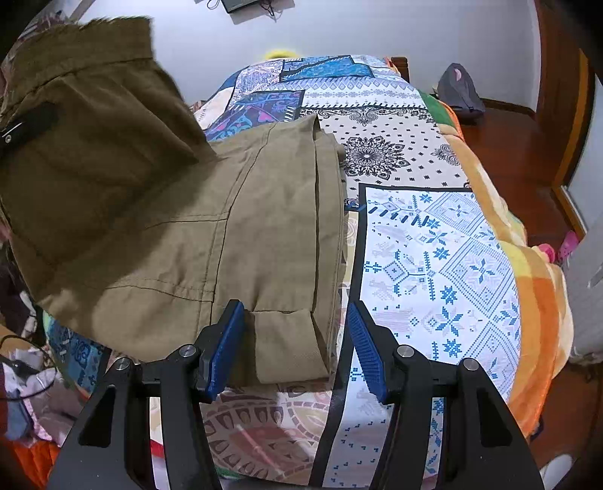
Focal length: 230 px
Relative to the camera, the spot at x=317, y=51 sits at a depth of 1106 mm.
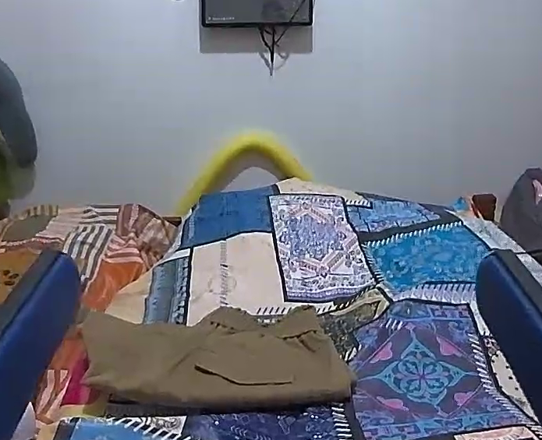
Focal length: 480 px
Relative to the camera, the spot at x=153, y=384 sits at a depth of 531 mm.
